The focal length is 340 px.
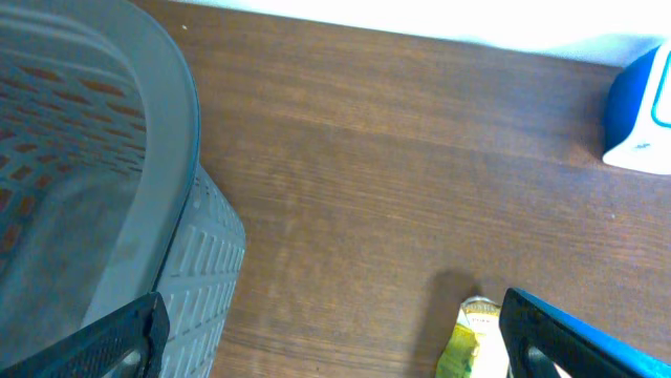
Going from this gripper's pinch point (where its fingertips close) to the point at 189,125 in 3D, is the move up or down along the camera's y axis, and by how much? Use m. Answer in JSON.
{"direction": "up", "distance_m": 0.058}

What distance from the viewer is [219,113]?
0.434 metres

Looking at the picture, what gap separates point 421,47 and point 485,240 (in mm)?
264

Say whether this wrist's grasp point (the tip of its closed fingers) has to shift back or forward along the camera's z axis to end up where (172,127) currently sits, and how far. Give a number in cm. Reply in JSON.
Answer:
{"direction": "forward", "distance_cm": 3.5}

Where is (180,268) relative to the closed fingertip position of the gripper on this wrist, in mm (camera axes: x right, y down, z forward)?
(-85, 9, 91)

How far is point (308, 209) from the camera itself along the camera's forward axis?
1.317 feet

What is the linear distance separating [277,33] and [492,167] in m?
0.333

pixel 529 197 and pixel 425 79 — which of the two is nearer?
pixel 529 197

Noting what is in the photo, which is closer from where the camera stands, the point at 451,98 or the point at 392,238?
the point at 392,238

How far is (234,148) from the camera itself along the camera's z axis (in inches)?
16.61

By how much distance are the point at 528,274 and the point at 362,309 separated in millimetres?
192

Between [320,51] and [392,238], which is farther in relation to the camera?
[320,51]

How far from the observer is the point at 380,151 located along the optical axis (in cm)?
41.9

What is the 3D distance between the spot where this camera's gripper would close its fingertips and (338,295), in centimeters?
29.3

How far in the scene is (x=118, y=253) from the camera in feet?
0.392

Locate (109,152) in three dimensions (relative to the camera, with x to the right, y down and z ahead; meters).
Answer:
(-0.222, -0.036, 0.330)

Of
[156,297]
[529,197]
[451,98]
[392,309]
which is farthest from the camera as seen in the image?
[451,98]

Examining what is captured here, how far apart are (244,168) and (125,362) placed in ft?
1.131

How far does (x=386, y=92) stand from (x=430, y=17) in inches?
4.42

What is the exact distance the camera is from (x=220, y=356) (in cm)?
36.1

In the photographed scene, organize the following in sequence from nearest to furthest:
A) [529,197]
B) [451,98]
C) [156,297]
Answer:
[156,297] < [529,197] < [451,98]

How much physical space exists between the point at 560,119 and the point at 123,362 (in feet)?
1.634

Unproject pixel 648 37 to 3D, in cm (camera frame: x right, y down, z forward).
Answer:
(36.6, -17.9, 39.7)

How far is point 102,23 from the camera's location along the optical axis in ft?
0.472

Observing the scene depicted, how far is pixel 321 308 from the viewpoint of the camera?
37.3cm

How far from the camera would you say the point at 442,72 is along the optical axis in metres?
0.445

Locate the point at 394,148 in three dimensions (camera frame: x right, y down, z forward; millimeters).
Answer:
(71, -51, 420)
